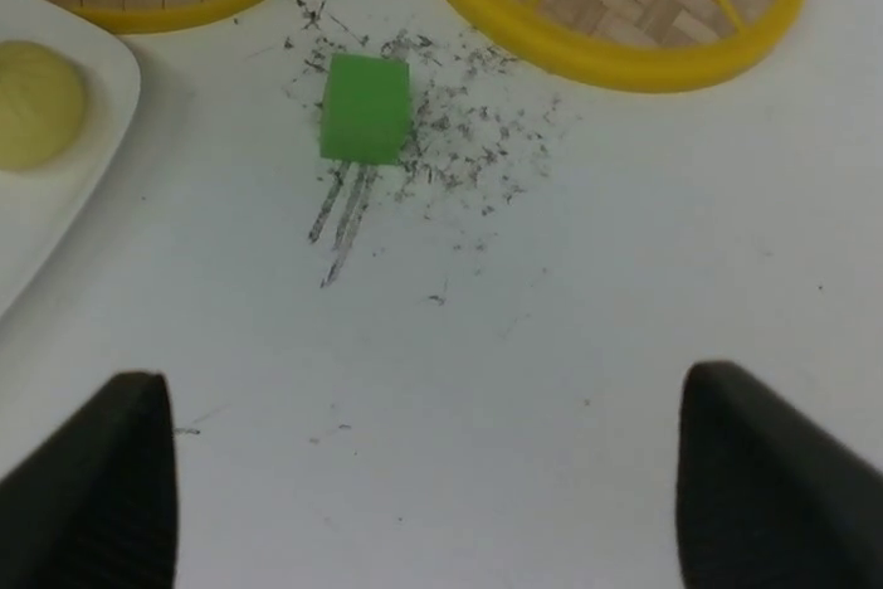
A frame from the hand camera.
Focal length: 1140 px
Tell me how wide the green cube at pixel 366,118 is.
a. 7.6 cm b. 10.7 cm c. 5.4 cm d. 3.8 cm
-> d
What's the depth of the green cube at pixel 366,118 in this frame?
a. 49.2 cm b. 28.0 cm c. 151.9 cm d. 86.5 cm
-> a
